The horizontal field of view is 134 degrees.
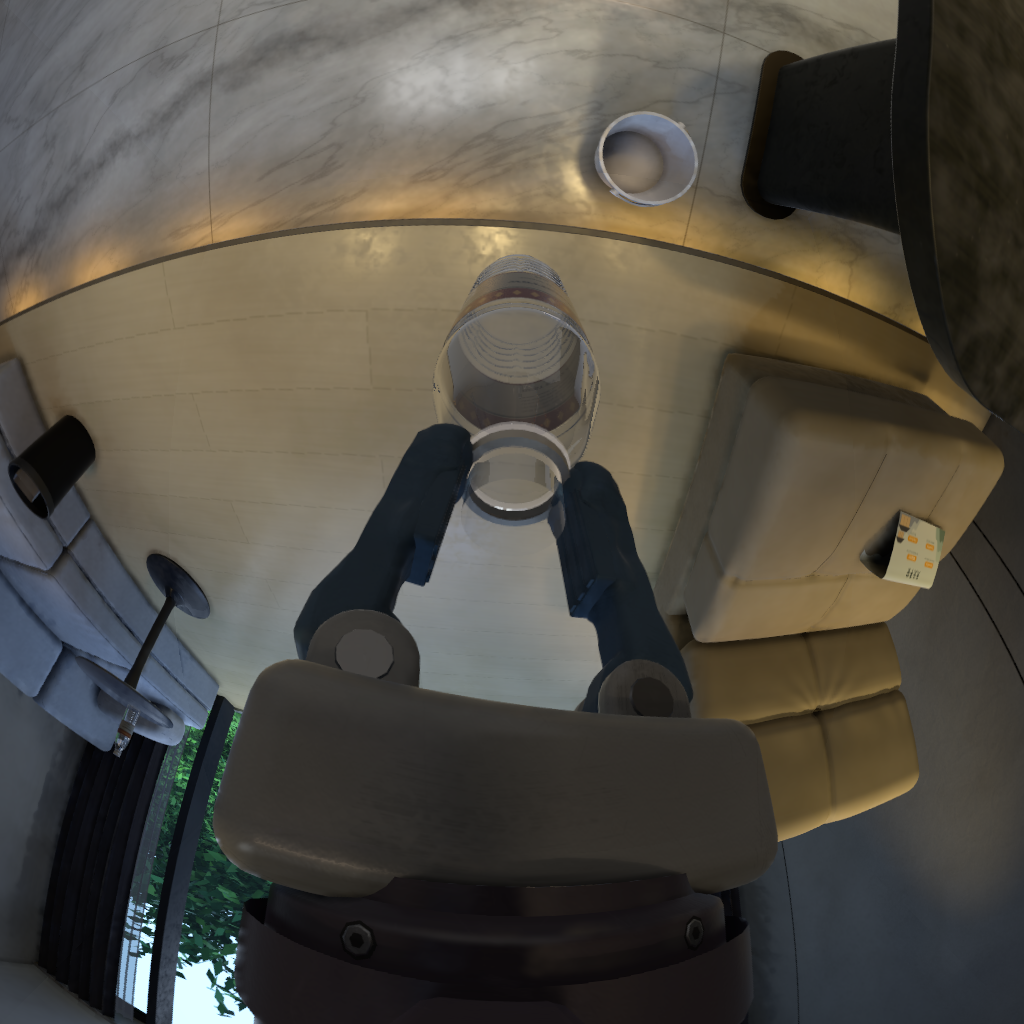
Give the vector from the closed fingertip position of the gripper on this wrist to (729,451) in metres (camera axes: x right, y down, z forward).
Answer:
(0.459, -0.118, 0.718)

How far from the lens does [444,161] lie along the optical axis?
738 millimetres

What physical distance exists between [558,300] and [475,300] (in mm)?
35

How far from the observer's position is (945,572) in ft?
3.507

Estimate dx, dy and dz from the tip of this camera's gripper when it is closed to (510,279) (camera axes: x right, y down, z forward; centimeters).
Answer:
(-0.1, -9.8, 6.0)

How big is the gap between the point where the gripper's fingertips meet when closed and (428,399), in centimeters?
92.3

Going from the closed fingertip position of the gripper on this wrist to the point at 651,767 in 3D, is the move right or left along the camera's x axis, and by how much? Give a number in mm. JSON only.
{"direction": "right", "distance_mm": 17}

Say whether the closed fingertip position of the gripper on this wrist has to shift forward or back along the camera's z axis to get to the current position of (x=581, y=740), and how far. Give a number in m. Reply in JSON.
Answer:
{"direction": "back", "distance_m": 0.076}

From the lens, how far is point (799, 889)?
1279 millimetres

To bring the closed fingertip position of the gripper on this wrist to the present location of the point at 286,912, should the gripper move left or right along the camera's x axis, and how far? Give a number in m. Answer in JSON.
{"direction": "left", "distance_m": 0.024}

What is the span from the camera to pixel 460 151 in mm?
723

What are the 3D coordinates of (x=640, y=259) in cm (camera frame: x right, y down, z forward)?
(26.0, -51.0, 75.7)

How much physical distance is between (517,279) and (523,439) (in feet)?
0.380

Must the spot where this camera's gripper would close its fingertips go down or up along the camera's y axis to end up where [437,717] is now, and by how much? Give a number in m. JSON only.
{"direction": "down", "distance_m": 0.033}

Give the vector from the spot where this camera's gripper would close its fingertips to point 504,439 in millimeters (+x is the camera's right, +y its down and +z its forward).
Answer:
(-2, -8, -15)

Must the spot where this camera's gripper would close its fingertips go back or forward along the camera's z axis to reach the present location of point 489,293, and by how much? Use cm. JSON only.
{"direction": "forward", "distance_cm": 4.6}

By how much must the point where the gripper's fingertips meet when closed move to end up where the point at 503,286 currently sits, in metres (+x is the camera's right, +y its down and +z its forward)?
(-0.004, -0.088, 0.050)

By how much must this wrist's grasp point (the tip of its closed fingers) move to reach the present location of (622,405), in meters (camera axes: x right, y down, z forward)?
(0.260, -0.241, 0.864)

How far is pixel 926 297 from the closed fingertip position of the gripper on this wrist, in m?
0.358

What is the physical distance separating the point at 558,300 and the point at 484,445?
9.8cm
